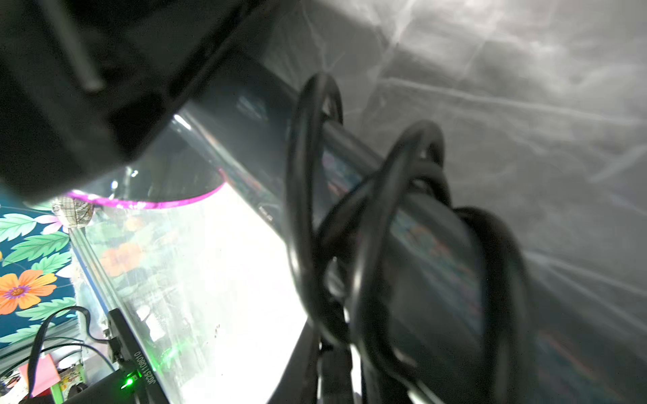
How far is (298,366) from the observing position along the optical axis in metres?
0.06

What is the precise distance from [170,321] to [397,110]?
262 mm

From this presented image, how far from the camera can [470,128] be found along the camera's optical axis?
6.6 cm

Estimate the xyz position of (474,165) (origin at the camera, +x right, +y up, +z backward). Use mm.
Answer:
(41, 8, -67)

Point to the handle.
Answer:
[434,237]

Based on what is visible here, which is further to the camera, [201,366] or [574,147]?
[201,366]

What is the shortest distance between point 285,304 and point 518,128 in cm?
12.1

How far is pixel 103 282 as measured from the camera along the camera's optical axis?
0.32m

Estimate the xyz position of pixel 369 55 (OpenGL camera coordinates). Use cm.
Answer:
(1.2, 4.5, -7.7)

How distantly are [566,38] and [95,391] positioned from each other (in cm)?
44.8

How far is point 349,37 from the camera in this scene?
0.261 feet

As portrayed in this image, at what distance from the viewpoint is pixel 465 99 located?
0.213 feet

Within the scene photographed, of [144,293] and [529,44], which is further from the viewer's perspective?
[144,293]

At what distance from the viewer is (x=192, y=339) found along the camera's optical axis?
193 mm

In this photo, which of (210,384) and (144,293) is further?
(144,293)

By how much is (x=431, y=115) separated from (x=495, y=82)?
1.7 centimetres

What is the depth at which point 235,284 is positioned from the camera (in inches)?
5.68

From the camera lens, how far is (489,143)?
0.06 meters
